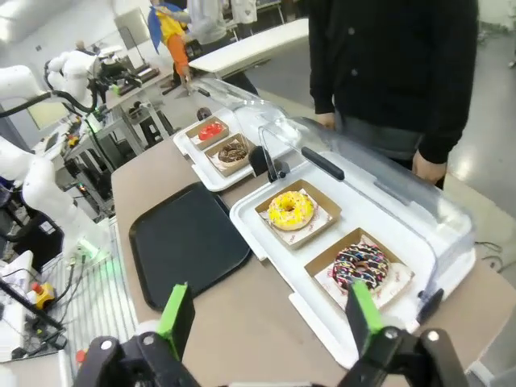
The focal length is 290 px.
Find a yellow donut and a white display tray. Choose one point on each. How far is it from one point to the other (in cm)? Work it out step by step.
Yellow donut: pixel (291, 210), depth ≈ 60.3 cm
White display tray: pixel (363, 213), depth ≈ 56.3 cm
Gap in the image plane ≈ 14.3 cm
Depth gap = 60.3 - 56.3 = 4.0 cm
Distance = √(gap in the image plane² + depth gap²) = √(14.3² + 4.0²) = 14.8 cm
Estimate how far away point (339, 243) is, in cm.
50.0
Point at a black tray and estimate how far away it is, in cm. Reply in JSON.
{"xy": [185, 239], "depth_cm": 67.1}
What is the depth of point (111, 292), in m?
0.80
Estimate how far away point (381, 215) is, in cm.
54.4
